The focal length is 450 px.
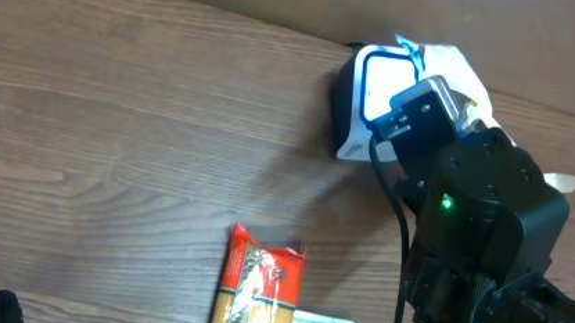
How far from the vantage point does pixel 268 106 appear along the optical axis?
22.06 inches

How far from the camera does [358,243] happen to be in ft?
1.794

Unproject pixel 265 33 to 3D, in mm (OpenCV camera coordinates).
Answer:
(-30, -167, 589)

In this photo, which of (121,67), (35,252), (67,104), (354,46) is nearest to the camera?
(35,252)

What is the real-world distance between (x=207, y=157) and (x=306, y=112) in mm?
143

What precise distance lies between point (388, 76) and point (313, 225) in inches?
7.58

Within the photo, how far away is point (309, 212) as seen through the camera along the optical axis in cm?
53.8

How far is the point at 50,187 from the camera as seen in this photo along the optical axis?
45.1 cm

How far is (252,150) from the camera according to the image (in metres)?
0.537

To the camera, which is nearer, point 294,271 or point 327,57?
point 294,271

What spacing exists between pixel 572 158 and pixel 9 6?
2.601 ft

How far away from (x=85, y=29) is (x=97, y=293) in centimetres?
30.1

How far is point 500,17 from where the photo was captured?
0.539m

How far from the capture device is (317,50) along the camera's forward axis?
0.608m

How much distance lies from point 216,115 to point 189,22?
12.8 centimetres

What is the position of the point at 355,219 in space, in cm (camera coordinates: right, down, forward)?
(8.1, 7.0, 55.4)

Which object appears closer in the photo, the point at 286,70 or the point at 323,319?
the point at 323,319

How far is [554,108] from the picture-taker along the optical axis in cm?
71.7

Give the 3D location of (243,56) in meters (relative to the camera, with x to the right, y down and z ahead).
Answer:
(-0.057, -0.134, 0.569)

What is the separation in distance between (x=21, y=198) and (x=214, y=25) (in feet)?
1.000

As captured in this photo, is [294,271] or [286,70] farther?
[286,70]

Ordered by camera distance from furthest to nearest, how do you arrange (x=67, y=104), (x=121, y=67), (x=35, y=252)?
(x=121, y=67)
(x=67, y=104)
(x=35, y=252)

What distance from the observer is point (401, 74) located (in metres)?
0.532
